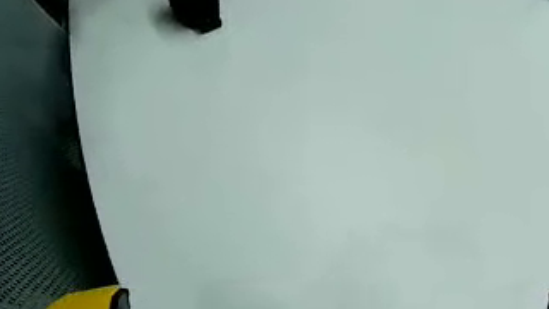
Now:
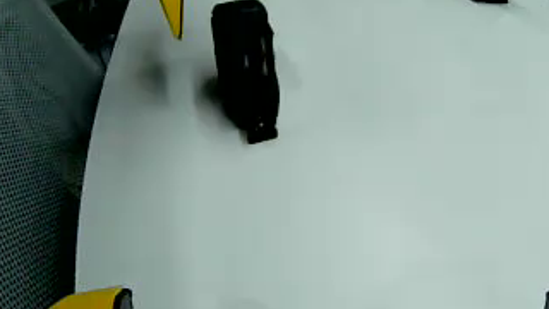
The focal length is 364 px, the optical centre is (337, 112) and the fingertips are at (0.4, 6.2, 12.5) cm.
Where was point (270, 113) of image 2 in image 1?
[214, 13]
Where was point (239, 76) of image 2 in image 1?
out of view
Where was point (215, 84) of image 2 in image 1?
[164, 7]
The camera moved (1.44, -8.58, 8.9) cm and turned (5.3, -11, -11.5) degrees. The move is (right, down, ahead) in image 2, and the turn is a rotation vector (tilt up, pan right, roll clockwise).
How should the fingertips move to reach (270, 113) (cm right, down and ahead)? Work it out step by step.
Same point in image 1: (214, 13)
Lens distortion: too large to triangulate
Depth by eye: about 27.7 cm
Right of the camera = (x - centre x) * depth / focal length = (270 - 337) * 27.7 / 364 = -5.1 cm
Down from the camera = (y - centre y) * depth / focal length = (113 - 112) * 27.7 / 364 = 0.1 cm
From the fingertips = (right, down, depth) - fingertips = (-5.1, 0.1, 27.7) - (0.4, 6.2, 12.5) = (-5.5, -6.1, 15.2) cm
Is that point where the fingertips would close? no
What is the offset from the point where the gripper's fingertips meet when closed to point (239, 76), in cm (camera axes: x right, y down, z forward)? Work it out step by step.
Same point in image 1: out of view, so can't triangulate
Depth by eye: about 26.9 cm
Right of the camera: about -7.5 cm
Down from the camera: about -2.7 cm
From the fingertips = (right, down, depth) - fingertips = (-7.5, -2.7, 26.9) - (0.4, 6.2, 12.5) = (-7.9, -8.9, 14.4) cm
Is that point where the fingertips would close? no
